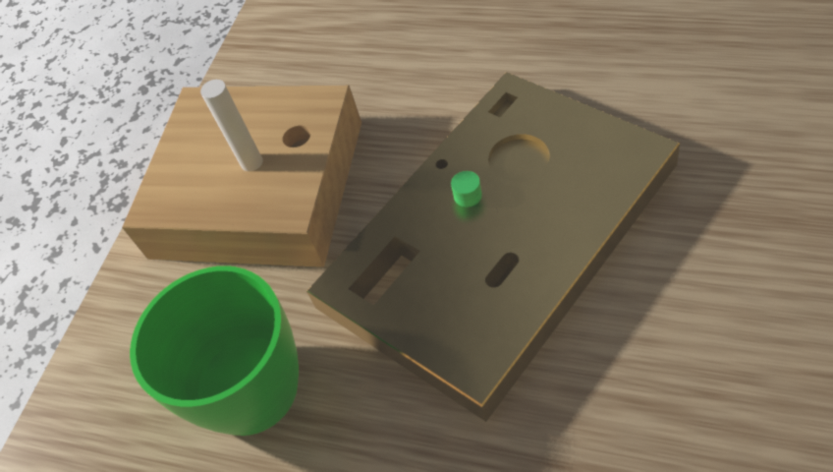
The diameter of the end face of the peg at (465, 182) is 1.2 cm.
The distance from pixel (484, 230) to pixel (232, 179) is 11.1 cm.
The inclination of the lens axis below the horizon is 54°.
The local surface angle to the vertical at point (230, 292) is 5°.
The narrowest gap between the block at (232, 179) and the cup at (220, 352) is 3.2 cm.
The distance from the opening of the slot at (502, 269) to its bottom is 1.2 cm.
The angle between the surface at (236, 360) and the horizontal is 0°.
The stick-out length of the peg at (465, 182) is 0.9 cm.
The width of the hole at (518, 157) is 2.6 cm.
